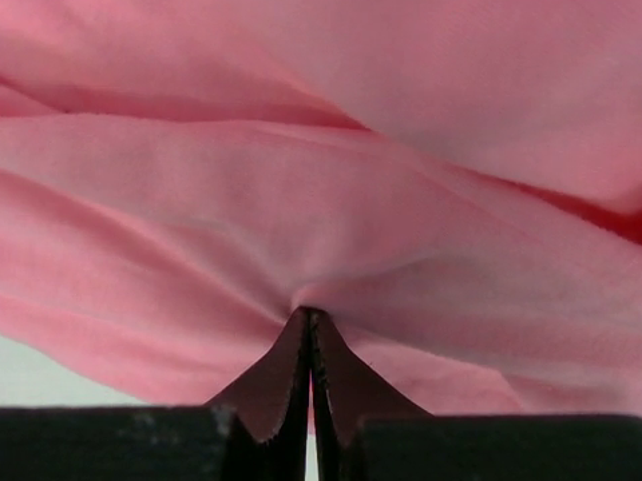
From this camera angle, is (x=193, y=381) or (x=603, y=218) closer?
(x=603, y=218)

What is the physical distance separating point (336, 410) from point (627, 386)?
0.294 ft

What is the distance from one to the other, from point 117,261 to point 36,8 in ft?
0.204

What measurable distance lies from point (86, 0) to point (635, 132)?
0.110 m

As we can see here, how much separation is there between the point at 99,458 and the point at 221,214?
91mm

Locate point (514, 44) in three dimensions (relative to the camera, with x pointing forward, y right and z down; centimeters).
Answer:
(9.3, 3.4, -3.5)

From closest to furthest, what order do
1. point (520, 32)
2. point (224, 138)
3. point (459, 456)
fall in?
point (459, 456) → point (520, 32) → point (224, 138)

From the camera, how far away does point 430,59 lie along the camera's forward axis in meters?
0.096

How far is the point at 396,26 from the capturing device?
0.095m

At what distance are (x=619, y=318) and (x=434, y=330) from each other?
0.043 metres

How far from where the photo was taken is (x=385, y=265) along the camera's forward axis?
122 mm

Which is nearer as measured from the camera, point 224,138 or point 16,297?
point 224,138

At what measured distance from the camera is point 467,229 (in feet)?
0.379

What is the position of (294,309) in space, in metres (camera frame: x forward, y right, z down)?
(0.139, -0.007, 0.018)

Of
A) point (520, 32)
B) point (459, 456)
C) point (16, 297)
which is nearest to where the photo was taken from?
point (459, 456)

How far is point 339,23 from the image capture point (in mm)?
96

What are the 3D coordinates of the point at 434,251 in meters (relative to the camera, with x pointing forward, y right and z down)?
(0.119, 0.025, 0.003)

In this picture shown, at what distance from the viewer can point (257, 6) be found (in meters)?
0.097

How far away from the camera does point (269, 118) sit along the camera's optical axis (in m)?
0.113

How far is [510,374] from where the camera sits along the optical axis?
143 mm

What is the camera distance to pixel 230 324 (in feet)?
0.476

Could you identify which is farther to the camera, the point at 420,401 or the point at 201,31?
the point at 420,401

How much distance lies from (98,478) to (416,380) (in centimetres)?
13.1
